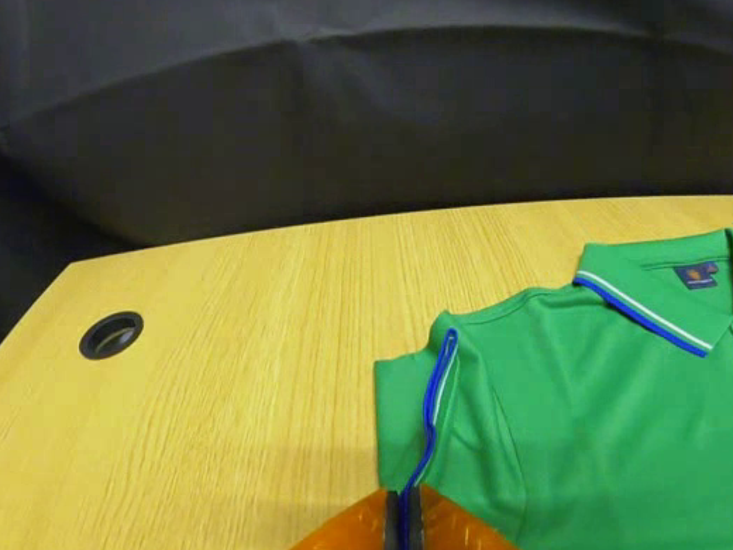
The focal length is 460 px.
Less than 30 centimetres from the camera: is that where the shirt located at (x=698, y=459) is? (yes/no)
yes
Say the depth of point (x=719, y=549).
I'd estimate 9.8 centimetres.
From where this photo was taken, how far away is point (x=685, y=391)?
It's roughly 16.6 centimetres from the lens.
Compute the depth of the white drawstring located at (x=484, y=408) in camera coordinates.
I don't see a white drawstring.
